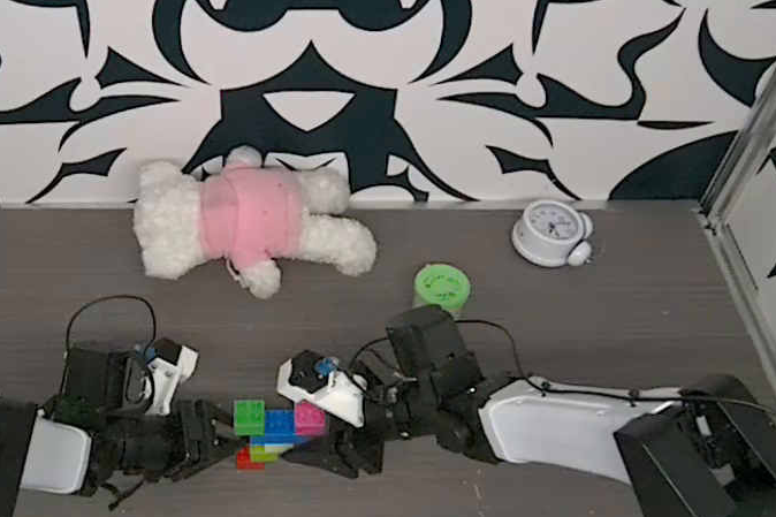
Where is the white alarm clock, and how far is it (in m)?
(550, 232), 1.160 m
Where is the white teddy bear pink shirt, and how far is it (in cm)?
(250, 213), 109.5 cm
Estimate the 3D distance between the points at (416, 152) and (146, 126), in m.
0.374
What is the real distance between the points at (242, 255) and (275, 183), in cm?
10.0
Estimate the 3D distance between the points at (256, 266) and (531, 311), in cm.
36.5
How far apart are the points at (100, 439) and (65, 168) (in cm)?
54.8
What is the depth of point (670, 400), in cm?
58.1
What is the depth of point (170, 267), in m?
1.103
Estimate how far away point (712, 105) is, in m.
1.156
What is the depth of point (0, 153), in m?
1.202
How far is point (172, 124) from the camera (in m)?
1.164
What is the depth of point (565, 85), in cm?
113.9
